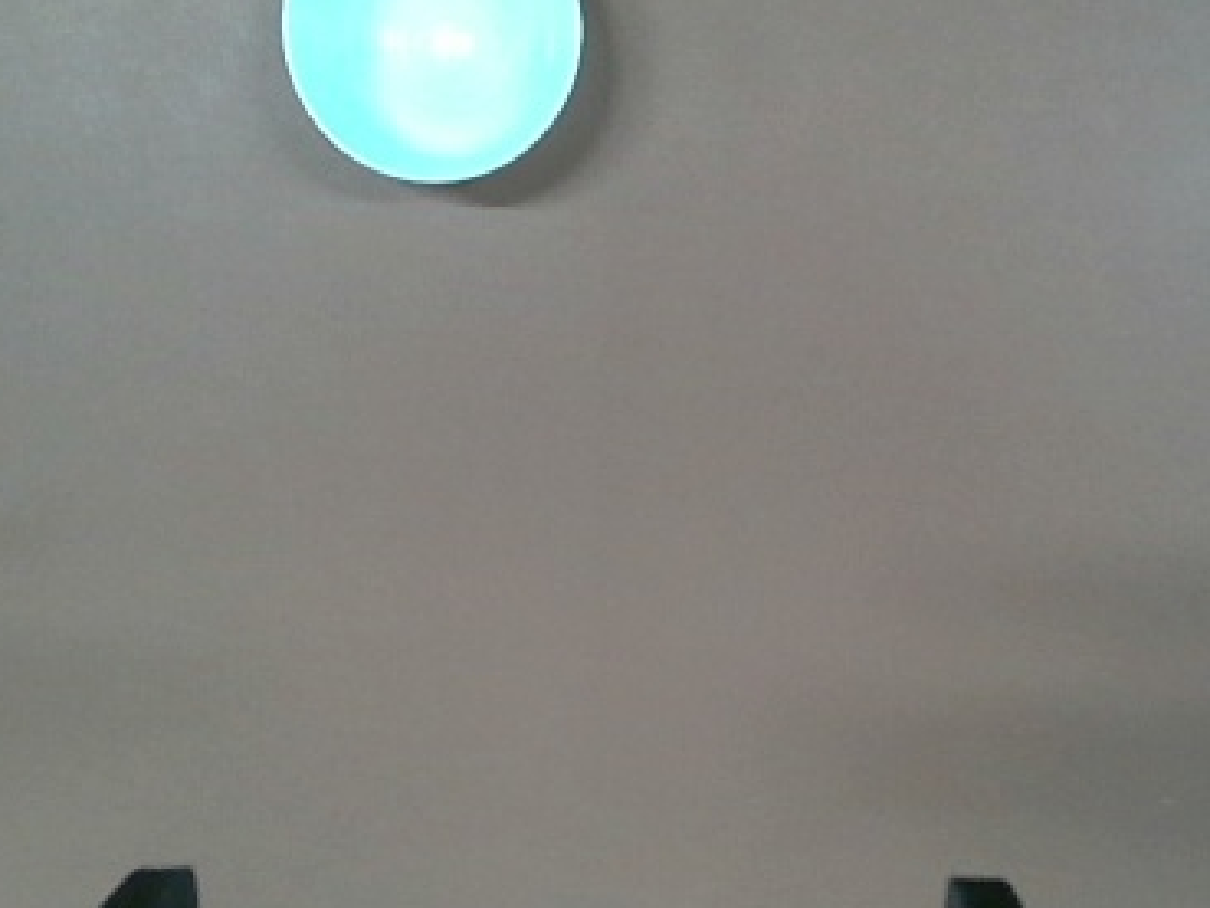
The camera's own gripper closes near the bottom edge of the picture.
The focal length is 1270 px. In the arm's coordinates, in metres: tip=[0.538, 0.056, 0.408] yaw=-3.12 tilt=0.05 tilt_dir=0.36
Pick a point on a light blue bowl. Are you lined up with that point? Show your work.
Light blue bowl: at (431, 24)
Spot straight below the gripper: (673, 458)
Gap right in the picture ≈ -0.099 m
Gap up in the picture ≈ 0.187 m
Picture right, in the arm's axes = (cos(yaw), sin(yaw)) = (cos(-3.12), sin(-3.12)) = (-1.000, -0.022)
Picture up, in the arm's axes = (-sin(yaw), cos(yaw)) = (0.022, -1.000)
Move = gap right × picture right + gap up × picture up = -0.099 × (-1.000, -0.022) + 0.187 × (0.022, -1.000) = (0.103, -0.185) m
Goal = tip + move = (0.538, 0.056) + (0.103, -0.185) = (0.641, -0.129) m
Distance to move = √(0.103² + (-0.185)²) = 0.212 m
Lined up (within 0.02 m)? 0.212 ≥ 0.02, so no
